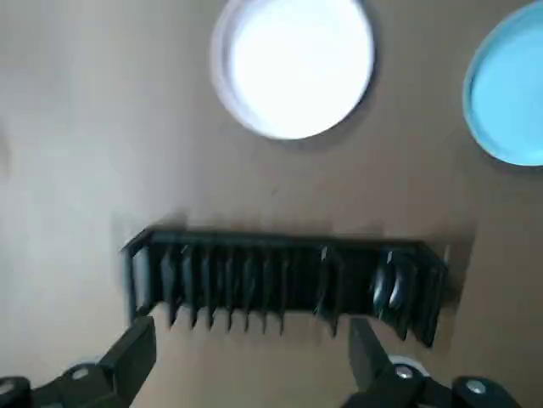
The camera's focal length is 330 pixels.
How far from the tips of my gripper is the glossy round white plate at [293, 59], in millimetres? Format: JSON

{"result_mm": 344}

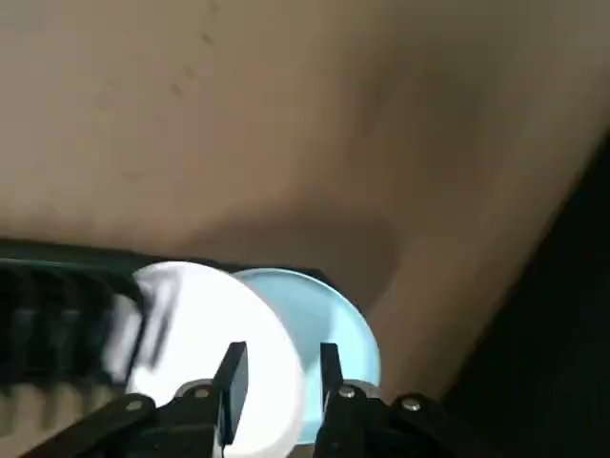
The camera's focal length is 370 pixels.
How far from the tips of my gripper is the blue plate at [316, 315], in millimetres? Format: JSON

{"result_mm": 195}

